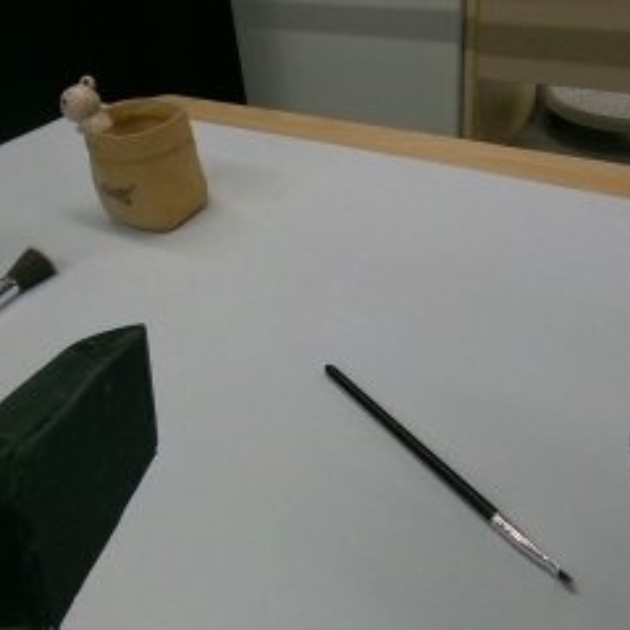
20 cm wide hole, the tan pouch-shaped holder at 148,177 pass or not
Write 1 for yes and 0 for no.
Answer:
1
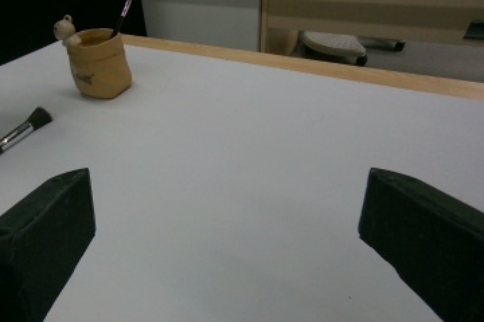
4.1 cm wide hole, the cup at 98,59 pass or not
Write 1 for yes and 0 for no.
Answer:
0
